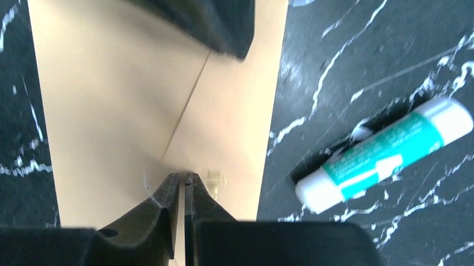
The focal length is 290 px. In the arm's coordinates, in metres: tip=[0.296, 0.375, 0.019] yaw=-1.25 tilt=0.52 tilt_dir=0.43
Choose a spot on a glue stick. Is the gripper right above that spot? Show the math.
Glue stick: pixel (438, 122)
Where the gripper would land: (181, 175)
Gap right in the image ≈ 0.111 m
Gap up in the image ≈ 0.036 m
Image right, in the arm's axes = (cos(yaw), sin(yaw)) = (cos(-1.25), sin(-1.25)) = (0.315, -0.949)
Image up, in the arm's axes = (-sin(yaw), cos(yaw)) = (0.949, 0.315)
Move = gap right * image right + gap up * image up = 0.111 * (0.315, -0.949) + 0.036 * (0.949, 0.315) = (0.069, -0.094) m
Goal = tip + move = (0.296, 0.375) + (0.069, -0.094) = (0.365, 0.281) m
Distance to move = sqrt(0.069^2 + (-0.094)^2) = 0.117 m
Lined up (within 0.02 m)? 0.117 >= 0.02, so no
